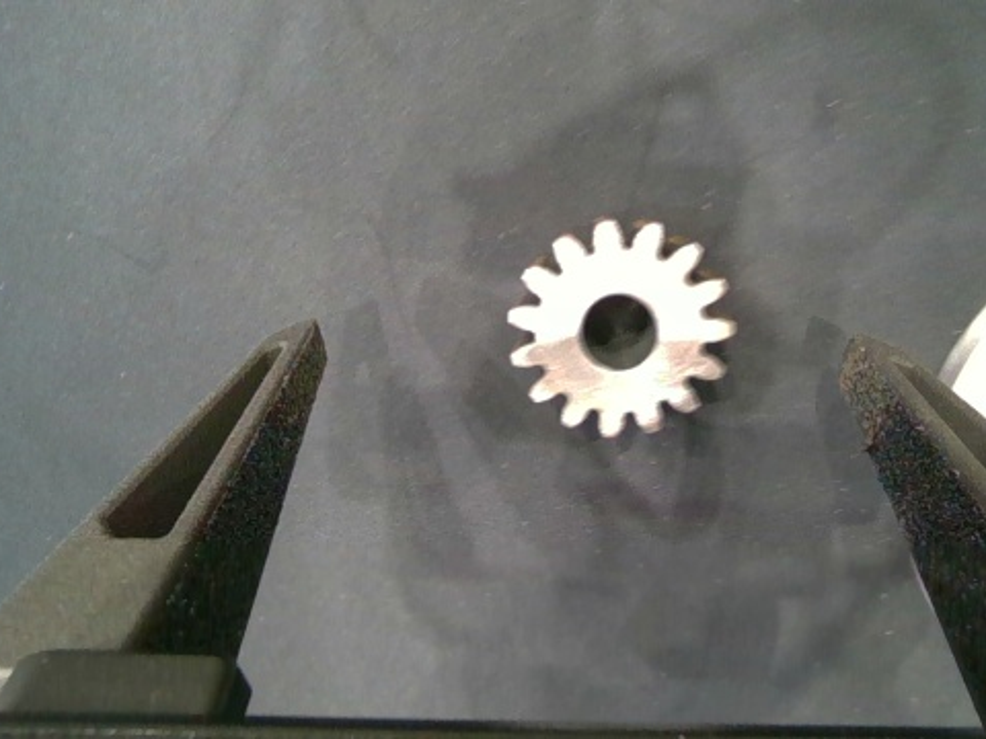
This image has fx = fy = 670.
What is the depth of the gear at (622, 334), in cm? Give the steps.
Real span ≈ 3.7 cm
Opposite edges: (611, 220), (630, 414)
Apparent span = √((630 − 611)² + (414 − 220)²) = 195 px
Depth = focal length × real span ÷ apparent span = 670 × 3.7 ÷ 195 = 12.7 cm
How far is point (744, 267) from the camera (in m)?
0.146
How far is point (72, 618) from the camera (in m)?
0.065
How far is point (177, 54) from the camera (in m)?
0.143
